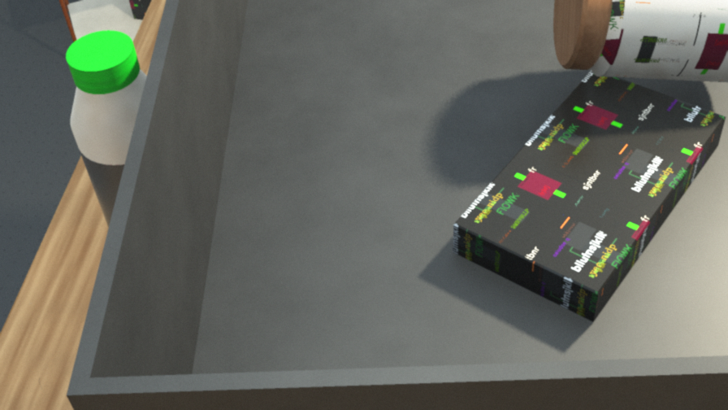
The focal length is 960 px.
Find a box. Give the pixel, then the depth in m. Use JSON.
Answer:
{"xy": [588, 192], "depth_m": 0.481}

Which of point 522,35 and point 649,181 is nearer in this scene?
point 649,181

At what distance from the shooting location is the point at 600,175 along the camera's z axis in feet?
1.602

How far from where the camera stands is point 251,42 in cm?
62.3

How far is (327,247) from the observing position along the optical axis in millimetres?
496

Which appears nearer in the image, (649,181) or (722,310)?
(722,310)

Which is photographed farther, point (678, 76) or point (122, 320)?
point (678, 76)

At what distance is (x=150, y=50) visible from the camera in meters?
0.629

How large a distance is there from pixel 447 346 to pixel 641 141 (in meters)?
0.155

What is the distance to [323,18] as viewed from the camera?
0.636 metres

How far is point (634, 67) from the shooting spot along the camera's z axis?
0.511m

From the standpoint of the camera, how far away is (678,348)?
1.442 ft

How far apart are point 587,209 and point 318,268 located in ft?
0.449

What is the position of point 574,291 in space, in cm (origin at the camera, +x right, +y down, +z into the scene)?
(9.7, 4.0, 44.7)

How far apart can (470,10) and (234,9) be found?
15.4cm

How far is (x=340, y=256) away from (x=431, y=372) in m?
0.195

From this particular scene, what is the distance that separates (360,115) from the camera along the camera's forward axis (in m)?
0.566

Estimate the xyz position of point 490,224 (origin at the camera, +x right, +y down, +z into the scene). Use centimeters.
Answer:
(6.2, 1.0, 47.0)
